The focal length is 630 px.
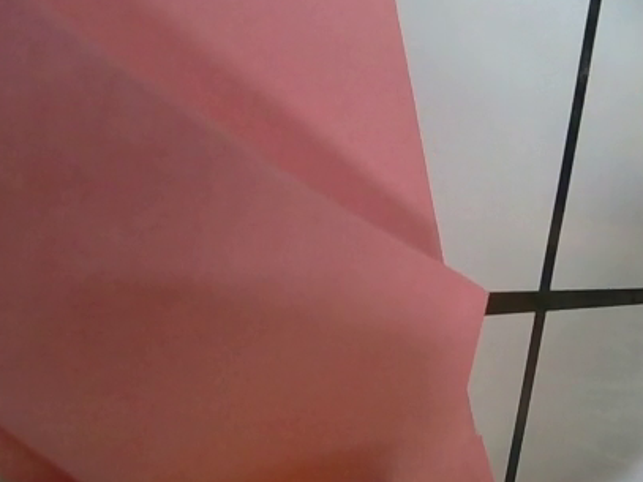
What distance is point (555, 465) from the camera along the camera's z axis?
0.128 meters

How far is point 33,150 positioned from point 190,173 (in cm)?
1.4

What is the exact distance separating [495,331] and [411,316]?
2.3 centimetres

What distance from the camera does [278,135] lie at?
7.1cm

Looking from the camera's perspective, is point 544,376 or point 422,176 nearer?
point 422,176

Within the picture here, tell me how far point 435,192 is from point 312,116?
0.080 ft

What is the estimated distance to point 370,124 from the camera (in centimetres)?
8.0

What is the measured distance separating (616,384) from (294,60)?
0.379 ft

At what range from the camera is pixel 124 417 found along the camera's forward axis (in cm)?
6.4

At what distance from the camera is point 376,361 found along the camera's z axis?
0.086 metres

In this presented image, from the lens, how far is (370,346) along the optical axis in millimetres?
85

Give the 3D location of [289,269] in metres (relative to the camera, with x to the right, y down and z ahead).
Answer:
(-0.004, 0.003, 0.075)

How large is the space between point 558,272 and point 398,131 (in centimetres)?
5.2

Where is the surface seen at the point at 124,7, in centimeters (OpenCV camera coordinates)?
(-1.7, -2.1, 5.9)

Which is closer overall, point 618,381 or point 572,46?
point 572,46

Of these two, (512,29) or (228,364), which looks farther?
(512,29)

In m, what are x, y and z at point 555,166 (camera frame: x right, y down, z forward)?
(0.042, -0.013, 0.109)

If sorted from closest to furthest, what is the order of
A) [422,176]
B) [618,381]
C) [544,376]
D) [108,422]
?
[108,422] < [422,176] < [544,376] < [618,381]

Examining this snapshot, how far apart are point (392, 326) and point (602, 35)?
0.069 metres

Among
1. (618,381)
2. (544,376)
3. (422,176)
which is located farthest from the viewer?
(618,381)

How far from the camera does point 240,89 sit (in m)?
0.068

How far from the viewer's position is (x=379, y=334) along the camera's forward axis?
3.38 inches

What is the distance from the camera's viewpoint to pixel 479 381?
0.104 metres
